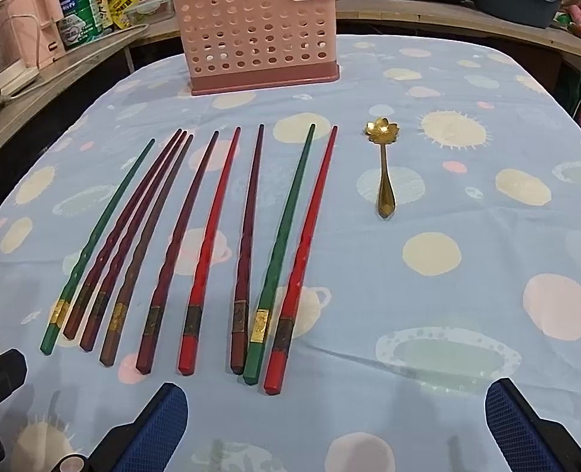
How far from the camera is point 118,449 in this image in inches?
2.77

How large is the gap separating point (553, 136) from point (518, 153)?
0.247 ft

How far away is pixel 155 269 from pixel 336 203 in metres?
0.129

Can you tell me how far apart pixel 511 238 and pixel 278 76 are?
0.324m

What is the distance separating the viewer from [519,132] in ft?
0.986

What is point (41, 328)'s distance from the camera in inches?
8.32

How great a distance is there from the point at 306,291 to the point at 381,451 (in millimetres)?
96

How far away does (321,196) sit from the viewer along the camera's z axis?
0.842 feet

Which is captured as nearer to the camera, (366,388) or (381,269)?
(366,388)

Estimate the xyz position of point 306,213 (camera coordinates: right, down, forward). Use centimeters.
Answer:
(1.1, -1.5, 24.8)

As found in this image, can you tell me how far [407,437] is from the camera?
0.450 feet

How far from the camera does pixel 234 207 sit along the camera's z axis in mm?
263

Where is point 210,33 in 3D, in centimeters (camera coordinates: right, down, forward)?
(-10.0, -23.9, 38.2)

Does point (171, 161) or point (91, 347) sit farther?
point (171, 161)

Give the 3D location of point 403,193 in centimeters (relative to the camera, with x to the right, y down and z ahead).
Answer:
(7.9, -3.1, 25.0)

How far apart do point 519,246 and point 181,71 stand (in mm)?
535

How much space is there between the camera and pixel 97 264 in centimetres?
24.2

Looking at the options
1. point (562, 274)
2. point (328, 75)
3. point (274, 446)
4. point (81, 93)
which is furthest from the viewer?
point (81, 93)

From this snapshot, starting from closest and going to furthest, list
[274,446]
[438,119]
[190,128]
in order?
[274,446] < [438,119] < [190,128]

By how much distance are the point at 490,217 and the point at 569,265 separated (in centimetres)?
6.3

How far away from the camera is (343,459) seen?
0.443 feet

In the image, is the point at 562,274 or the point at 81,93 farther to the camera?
the point at 81,93

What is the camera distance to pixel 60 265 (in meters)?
0.252
